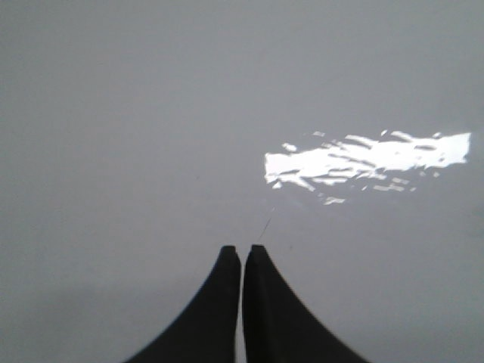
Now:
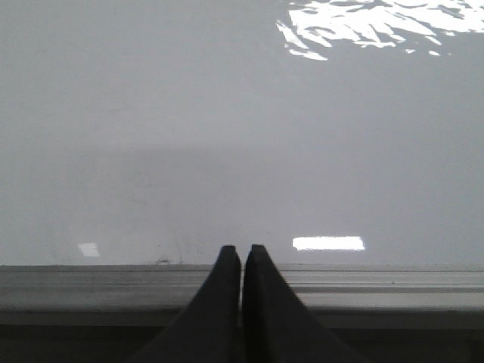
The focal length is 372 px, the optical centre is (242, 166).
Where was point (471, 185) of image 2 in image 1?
out of view
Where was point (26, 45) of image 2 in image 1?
[46, 281]
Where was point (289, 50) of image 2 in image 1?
hidden
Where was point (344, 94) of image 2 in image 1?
hidden
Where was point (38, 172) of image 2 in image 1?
out of view
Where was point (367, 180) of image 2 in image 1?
out of view
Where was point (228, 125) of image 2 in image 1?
hidden
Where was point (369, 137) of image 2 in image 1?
hidden
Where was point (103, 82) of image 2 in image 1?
[107, 309]
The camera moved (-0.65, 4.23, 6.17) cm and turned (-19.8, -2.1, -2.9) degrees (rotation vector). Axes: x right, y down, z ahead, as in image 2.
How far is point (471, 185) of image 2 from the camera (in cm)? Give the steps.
Same point in image 1: out of view, so can't triangulate
Depth ≈ 16.7 cm
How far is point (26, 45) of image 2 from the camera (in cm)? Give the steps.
Same point in image 1: (46, 281)
Lens distortion: small
Without the rotation = (46, 281) rotated by (19.8, 2.1, 2.9) degrees = (68, 139)
Disparity in y = 139 − 45 = 94 px
Pixels from centre = 139 − 166 = -27 px
Depth = (focal length × move down − pixels from centre × move ahead) ÷ disparity = (372 × 4.23 − (-27) × 6.17) ÷ 94 = (1573.56 − (-166.59)) ÷ 94 = 1740.15 ÷ 94 = 18.5 cm
